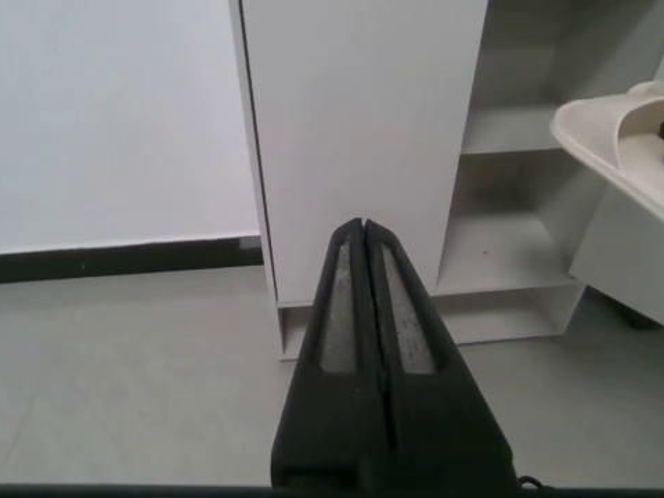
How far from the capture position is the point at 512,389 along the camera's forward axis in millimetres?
636

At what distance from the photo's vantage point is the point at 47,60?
0.584 metres

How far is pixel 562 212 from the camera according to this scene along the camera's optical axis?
2.099ft

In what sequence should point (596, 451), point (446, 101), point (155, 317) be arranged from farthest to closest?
point (155, 317), point (596, 451), point (446, 101)

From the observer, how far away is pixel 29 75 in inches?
23.27

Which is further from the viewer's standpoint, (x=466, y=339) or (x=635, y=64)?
(x=466, y=339)

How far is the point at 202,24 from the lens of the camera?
58.1 centimetres

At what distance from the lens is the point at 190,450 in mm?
567

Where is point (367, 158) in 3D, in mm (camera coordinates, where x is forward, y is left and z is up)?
(466, -36, 93)

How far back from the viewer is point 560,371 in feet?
2.160

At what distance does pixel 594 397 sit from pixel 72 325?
78.6 centimetres

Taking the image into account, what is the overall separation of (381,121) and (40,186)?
54.7cm

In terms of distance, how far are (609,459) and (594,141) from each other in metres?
0.445

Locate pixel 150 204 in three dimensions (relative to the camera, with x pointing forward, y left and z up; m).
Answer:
(0.719, 0.293, 0.073)

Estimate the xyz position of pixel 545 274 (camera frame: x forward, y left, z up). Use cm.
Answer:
(62.6, -29.6, -3.5)

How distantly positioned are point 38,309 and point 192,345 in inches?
10.88

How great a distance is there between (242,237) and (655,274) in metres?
0.586

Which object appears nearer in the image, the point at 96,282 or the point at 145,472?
the point at 145,472

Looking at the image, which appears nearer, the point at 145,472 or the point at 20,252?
the point at 145,472

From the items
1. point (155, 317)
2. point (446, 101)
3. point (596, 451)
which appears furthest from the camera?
point (155, 317)

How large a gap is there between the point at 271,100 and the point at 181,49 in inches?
10.45

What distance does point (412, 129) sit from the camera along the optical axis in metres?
0.454

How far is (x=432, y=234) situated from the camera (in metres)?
0.543
